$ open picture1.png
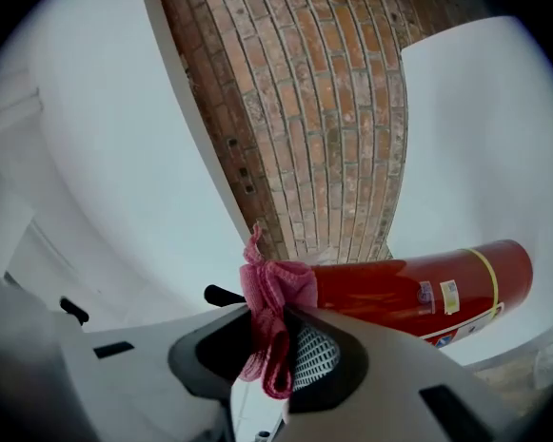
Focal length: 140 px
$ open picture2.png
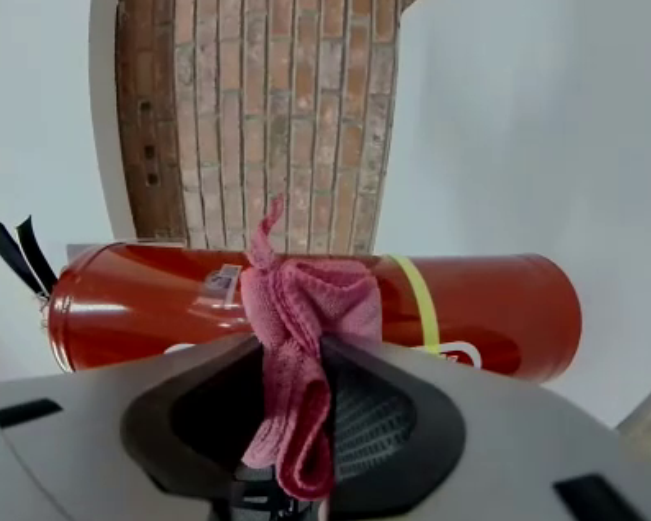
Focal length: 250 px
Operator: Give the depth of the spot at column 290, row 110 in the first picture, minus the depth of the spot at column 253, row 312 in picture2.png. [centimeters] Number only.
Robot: 30.9
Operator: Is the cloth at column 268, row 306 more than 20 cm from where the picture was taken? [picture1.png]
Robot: no
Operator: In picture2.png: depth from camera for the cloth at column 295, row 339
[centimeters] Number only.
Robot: 10.5
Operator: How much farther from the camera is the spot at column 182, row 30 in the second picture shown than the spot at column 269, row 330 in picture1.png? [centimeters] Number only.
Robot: 27.4
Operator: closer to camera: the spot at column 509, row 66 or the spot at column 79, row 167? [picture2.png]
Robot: spot at column 509, row 66
